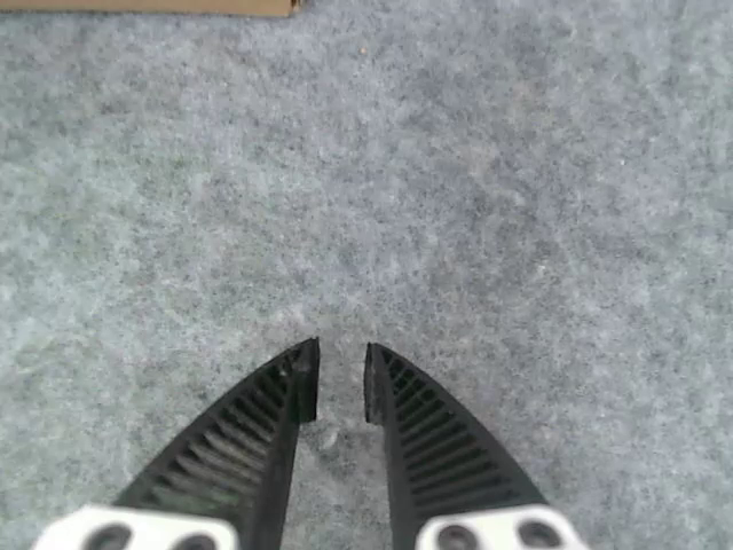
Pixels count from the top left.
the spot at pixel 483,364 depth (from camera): 143 mm.
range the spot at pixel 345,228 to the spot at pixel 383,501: 73 mm.
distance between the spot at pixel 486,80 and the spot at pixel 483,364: 81 mm.
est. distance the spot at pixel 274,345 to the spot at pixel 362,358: 24 mm.
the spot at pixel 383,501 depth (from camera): 136 mm.
